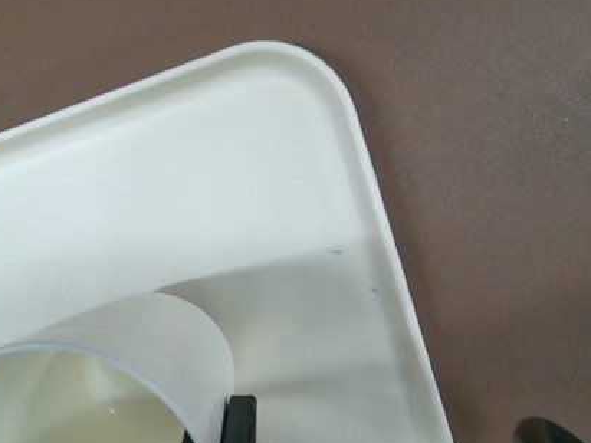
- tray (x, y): (229, 163)
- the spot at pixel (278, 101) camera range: 20 cm
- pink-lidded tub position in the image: pink-lidded tub not found
